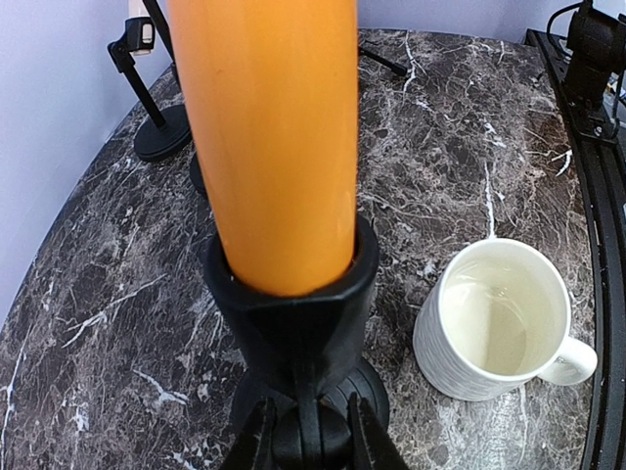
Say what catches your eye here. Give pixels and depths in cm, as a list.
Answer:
- black clip (294, 313): 6.7 cm

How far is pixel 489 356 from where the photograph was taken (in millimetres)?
225

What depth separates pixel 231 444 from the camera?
23.5cm

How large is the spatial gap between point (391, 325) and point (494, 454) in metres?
0.138

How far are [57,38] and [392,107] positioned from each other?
0.543 meters

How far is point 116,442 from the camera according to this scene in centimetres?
24.7

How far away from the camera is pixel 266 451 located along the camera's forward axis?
0.208 ft

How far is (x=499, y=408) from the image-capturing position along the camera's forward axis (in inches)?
8.09

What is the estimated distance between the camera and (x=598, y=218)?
0.847 ft

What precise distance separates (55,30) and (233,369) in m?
0.578

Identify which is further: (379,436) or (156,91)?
(156,91)

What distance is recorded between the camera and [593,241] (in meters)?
0.249

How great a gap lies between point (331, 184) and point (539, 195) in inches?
13.17

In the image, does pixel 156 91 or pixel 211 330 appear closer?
pixel 211 330

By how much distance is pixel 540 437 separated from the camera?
0.601 ft

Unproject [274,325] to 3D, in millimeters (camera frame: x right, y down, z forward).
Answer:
(-6, 19, 69)

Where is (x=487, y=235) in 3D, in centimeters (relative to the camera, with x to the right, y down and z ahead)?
(17.0, -0.1, 28.1)

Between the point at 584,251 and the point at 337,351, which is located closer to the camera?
the point at 337,351
